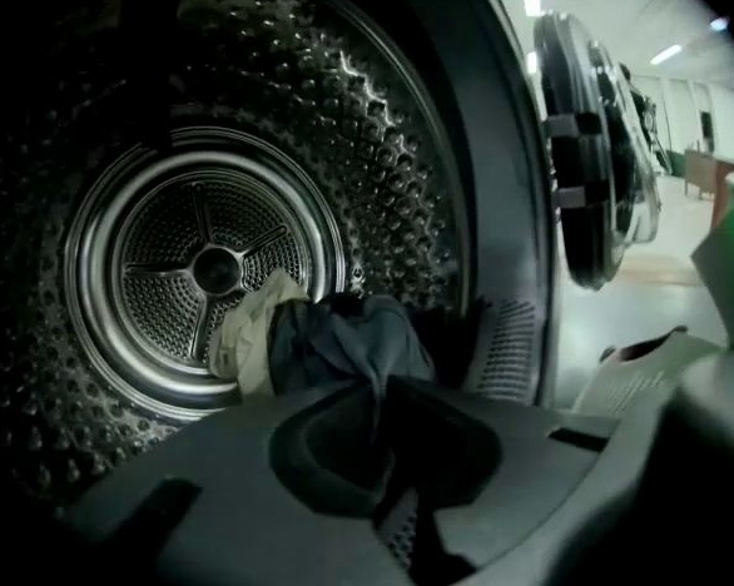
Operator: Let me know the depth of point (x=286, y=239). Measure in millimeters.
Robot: It's about 424 mm away.
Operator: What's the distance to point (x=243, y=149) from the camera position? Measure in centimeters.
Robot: Roughly 29.7 cm.
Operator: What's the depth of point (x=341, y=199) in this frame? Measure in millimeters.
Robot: Maybe 420 mm.
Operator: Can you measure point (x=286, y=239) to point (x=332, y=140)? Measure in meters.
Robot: About 0.242 m.
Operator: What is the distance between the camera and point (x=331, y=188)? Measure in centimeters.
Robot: It's about 41.2 cm away.
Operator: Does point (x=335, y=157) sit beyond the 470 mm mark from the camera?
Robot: nope
